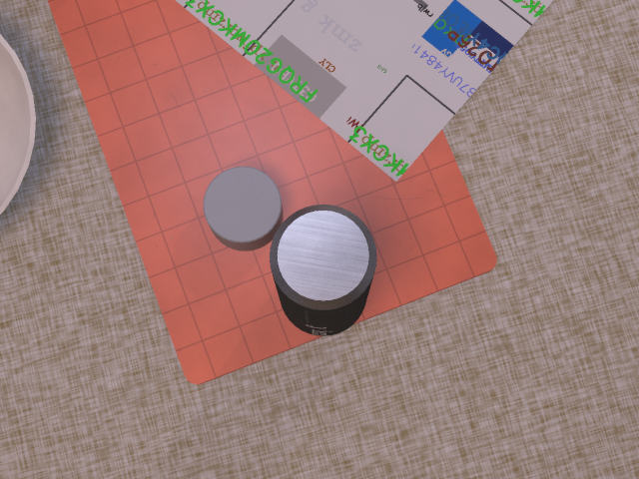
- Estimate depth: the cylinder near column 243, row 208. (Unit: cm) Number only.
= 65.6
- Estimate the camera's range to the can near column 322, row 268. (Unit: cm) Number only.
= 54.3
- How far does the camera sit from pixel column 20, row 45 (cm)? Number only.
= 71.0
